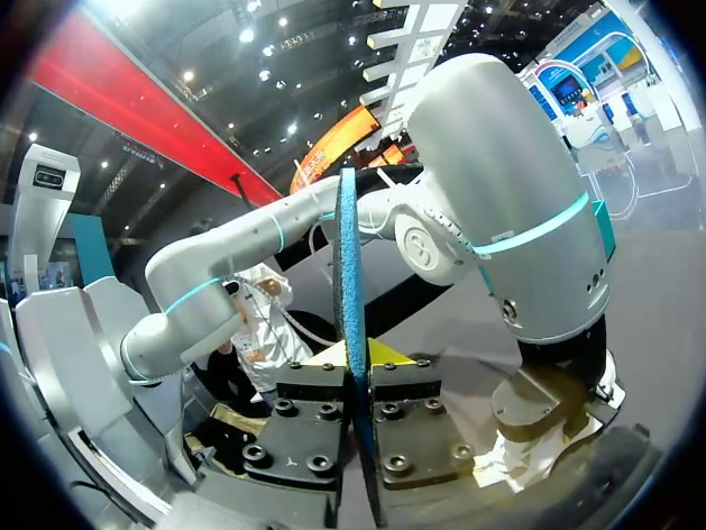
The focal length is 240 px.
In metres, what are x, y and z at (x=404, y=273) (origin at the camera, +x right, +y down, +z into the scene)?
(0.586, 0.097, 2.671)

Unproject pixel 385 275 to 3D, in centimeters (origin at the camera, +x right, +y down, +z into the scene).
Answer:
(36.3, 11.9, 265.4)

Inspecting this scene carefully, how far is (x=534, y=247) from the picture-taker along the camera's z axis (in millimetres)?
96

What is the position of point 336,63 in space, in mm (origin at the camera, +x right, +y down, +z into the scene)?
(-452, -4879, 4253)

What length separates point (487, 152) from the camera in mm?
96

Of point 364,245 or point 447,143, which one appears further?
point 364,245

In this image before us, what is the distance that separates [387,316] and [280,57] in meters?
5.545

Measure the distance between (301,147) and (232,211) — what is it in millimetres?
2851

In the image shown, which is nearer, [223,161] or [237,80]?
[237,80]

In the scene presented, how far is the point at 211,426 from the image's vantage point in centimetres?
132.9

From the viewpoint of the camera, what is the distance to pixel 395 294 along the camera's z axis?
267.7 cm

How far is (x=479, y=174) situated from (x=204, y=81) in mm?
5820

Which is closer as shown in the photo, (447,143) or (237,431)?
(447,143)

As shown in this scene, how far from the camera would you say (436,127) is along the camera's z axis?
4.43 inches

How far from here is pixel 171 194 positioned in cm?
498.7

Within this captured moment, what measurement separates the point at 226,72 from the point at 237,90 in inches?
23.75

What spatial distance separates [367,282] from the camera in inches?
104.02

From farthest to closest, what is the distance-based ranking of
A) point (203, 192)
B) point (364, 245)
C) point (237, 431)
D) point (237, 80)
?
point (203, 192) → point (237, 80) → point (364, 245) → point (237, 431)

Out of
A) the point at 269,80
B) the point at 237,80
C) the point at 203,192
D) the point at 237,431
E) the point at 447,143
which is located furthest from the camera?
the point at 203,192

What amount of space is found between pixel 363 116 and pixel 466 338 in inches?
281.71

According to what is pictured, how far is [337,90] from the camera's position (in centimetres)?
517.9

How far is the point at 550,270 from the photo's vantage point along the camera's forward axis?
0.095 m
